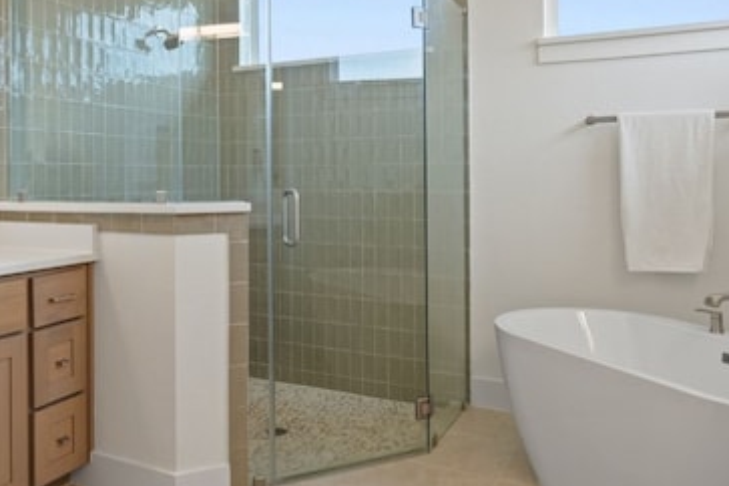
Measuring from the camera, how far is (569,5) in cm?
297

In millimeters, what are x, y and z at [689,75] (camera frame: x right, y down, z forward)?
(1327, -703, 2770)

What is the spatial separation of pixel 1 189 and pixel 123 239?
68cm

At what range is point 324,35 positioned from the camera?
8.75 feet

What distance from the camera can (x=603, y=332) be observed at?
280 centimetres

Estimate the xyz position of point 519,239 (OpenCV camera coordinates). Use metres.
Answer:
(0.70, -0.03, 3.10)

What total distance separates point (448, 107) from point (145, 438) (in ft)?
6.23

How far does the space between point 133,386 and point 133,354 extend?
0.11 meters

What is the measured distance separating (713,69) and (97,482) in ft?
9.35

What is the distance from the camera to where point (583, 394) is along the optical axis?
2133 millimetres

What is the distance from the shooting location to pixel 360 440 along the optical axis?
274 cm

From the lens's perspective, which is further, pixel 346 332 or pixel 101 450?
pixel 346 332

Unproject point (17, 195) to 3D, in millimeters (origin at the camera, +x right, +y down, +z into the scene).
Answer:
(-1387, -185, 2403)

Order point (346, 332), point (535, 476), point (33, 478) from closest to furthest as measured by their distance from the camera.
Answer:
1. point (33, 478)
2. point (535, 476)
3. point (346, 332)

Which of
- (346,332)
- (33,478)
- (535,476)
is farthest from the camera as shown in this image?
(346,332)

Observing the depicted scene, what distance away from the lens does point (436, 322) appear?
9.64 ft

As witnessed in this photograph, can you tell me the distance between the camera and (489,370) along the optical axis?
10.6ft

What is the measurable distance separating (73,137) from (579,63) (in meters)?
2.23

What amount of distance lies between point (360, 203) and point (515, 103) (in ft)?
2.91

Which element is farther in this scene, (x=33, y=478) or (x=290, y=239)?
(x=290, y=239)

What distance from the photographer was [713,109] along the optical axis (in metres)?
2.75

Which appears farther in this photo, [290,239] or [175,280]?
[290,239]

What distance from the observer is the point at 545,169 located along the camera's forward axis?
302 centimetres
